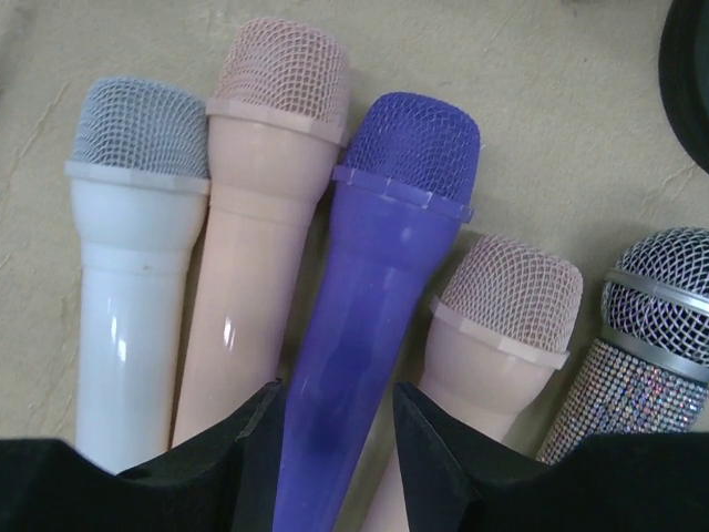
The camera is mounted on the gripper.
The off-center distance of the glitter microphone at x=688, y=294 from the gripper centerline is 11.1 centimetres right.
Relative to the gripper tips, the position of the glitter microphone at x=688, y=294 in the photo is higher.
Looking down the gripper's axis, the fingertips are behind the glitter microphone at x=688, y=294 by 2.1 centimetres.
